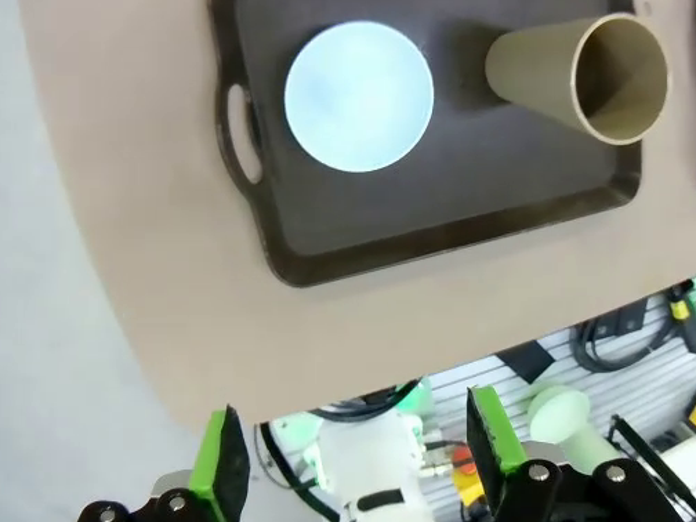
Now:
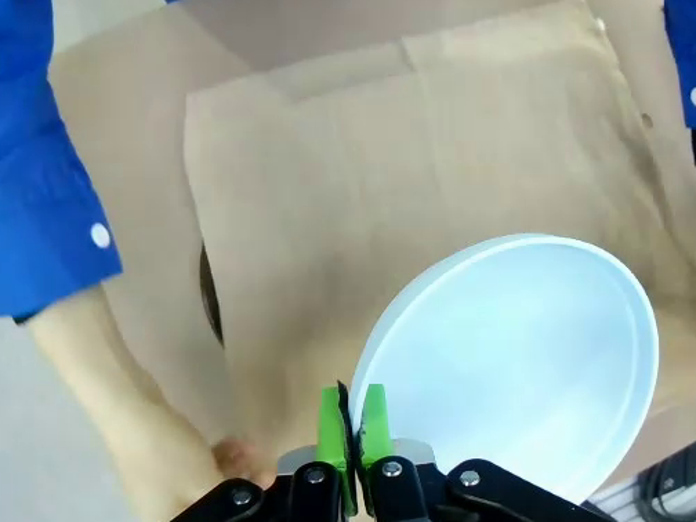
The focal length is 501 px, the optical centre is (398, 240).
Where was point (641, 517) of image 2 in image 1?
[574, 357]
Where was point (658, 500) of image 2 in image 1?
[591, 344]
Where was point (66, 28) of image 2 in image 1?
out of view
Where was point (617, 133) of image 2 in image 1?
hidden
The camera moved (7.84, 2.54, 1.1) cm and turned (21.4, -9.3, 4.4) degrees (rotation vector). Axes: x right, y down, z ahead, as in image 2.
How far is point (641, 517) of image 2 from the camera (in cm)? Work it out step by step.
In image 1: (574, 357)
Lens distortion: too large to triangulate
Depth by eye ≈ 60.4 cm
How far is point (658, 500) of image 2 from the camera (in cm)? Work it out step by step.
In image 1: (591, 344)
Lens distortion: too large to triangulate
Depth by eye ≈ 60.1 cm
